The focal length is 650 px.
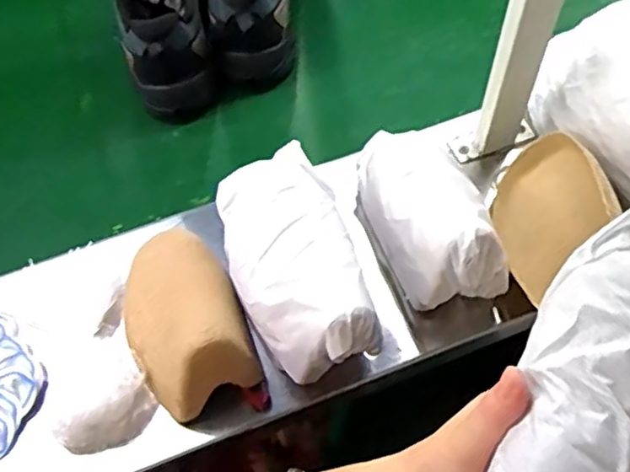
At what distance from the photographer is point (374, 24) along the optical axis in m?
0.819

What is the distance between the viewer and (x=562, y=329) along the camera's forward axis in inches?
13.02

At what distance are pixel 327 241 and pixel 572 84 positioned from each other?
287mm

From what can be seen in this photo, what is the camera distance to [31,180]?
717 mm

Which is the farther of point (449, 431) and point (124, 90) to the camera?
point (124, 90)

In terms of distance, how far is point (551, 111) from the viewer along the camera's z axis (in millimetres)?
663

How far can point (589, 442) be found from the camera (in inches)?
12.19

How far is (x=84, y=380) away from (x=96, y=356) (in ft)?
0.072

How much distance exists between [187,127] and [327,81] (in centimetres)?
17.7

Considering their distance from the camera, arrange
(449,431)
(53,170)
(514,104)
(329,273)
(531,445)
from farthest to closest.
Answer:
(53,170) > (514,104) > (329,273) > (449,431) > (531,445)

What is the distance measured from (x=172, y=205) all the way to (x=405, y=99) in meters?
0.299

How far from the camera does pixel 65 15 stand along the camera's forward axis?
2.915 ft

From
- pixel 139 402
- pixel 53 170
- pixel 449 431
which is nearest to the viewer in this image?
pixel 449 431

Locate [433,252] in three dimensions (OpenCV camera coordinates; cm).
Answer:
(9.6, 1.3, 52.8)

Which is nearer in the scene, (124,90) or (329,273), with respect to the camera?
(329,273)

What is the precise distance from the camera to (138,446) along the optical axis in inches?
21.40

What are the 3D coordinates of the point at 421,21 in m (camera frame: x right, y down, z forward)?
(0.133, -0.268, 0.814)

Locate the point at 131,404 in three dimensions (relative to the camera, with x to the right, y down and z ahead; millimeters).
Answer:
(-154, 142, 550)

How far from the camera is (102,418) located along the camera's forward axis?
1.740 feet

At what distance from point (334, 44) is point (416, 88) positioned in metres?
0.121

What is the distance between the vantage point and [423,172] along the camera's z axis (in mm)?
581

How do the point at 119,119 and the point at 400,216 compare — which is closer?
the point at 400,216

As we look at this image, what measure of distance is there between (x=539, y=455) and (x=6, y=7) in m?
0.906
